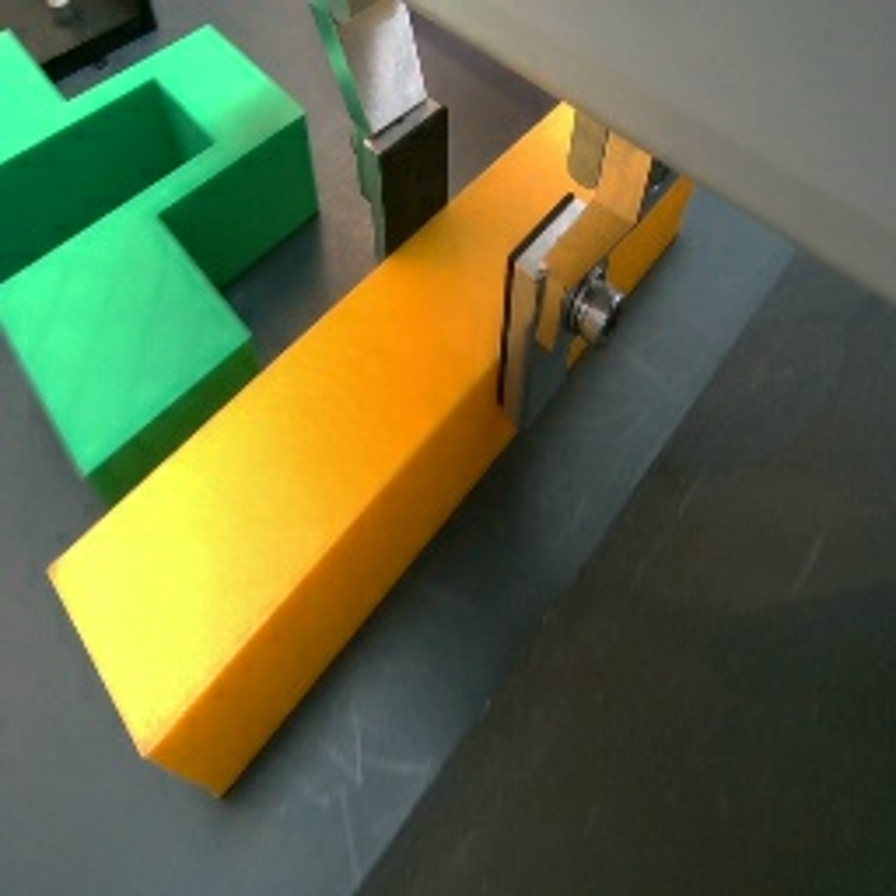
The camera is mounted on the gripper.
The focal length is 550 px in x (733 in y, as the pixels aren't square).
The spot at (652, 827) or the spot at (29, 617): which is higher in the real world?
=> spot at (652, 827)
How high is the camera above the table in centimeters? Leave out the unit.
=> 13.4
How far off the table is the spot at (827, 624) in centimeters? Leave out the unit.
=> 4.9
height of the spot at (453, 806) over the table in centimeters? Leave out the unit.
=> 1.5
